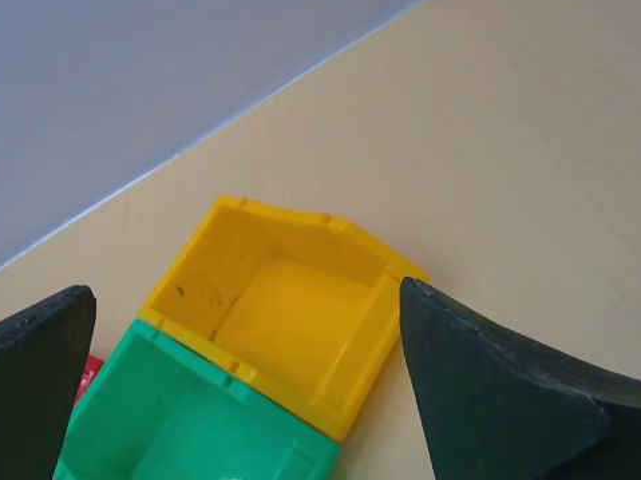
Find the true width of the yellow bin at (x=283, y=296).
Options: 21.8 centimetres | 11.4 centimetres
11.4 centimetres

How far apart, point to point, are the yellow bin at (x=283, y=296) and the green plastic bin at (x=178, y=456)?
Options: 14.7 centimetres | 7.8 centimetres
14.7 centimetres

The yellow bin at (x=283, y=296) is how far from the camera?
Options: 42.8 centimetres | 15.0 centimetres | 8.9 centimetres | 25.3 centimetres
42.8 centimetres

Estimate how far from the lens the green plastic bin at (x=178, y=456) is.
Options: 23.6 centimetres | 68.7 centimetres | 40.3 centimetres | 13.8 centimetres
40.3 centimetres

